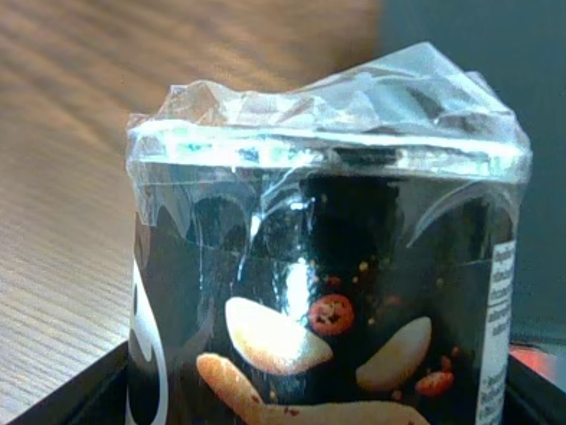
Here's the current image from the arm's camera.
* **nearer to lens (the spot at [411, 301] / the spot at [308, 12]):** The spot at [411, 301].
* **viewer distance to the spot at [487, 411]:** 65 millimeters.
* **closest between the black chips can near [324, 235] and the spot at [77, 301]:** The black chips can near [324, 235].
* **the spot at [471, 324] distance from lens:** 61 millimeters.
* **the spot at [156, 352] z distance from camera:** 69 millimeters.
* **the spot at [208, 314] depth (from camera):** 62 millimeters.
